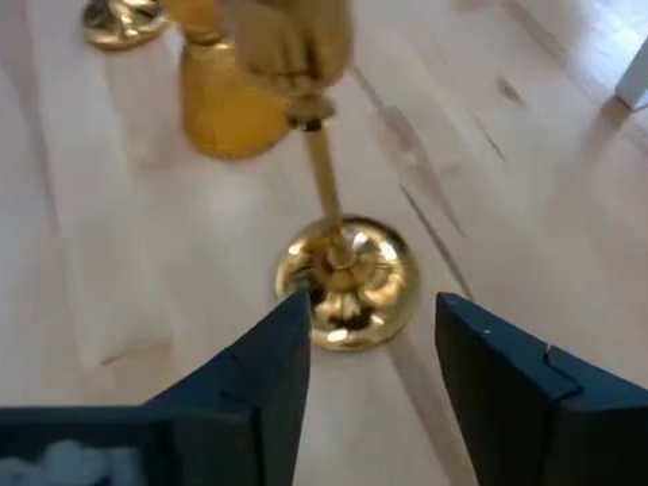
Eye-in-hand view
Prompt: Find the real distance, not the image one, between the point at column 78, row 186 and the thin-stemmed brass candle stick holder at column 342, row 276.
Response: Close to 16.6 cm.

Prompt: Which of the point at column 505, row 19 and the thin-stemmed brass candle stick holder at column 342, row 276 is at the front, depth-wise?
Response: Going with the thin-stemmed brass candle stick holder at column 342, row 276.

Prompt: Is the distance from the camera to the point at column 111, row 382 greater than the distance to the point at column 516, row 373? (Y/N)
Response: Y

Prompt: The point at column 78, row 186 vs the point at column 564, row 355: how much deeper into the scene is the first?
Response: 18.6 cm farther.

